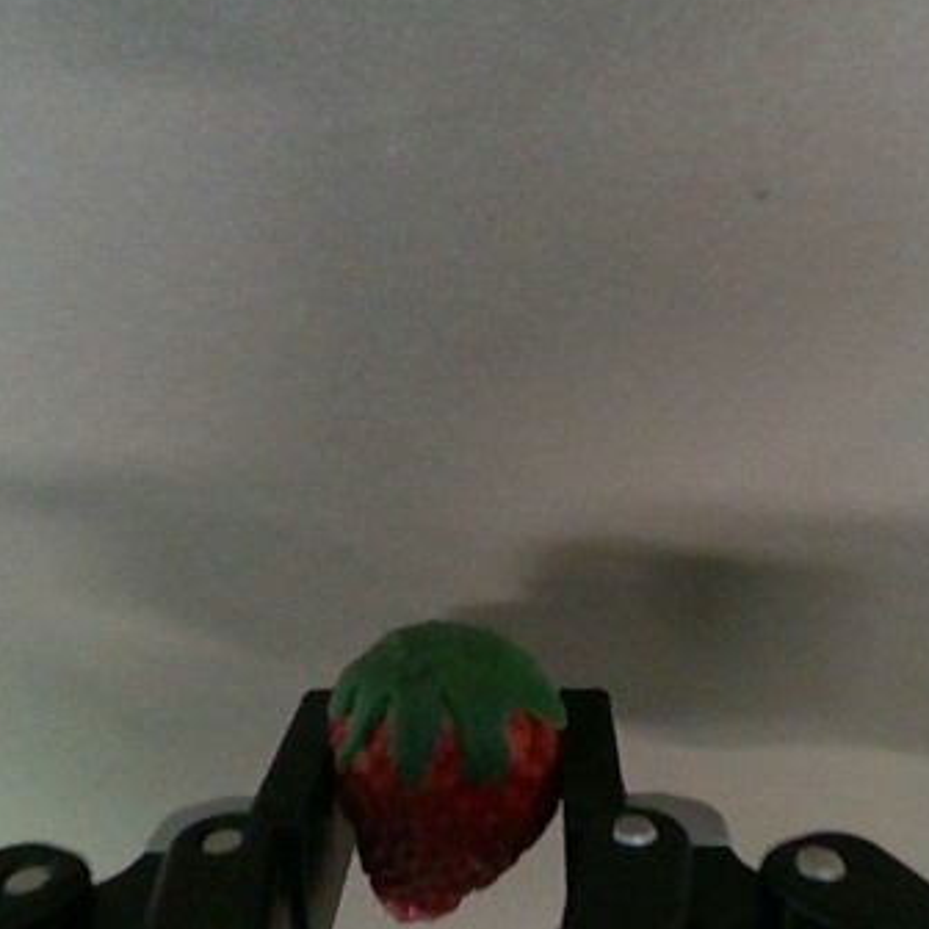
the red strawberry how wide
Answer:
Maybe 0.030 m.
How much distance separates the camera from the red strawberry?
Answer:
Its depth is about 0.133 m.
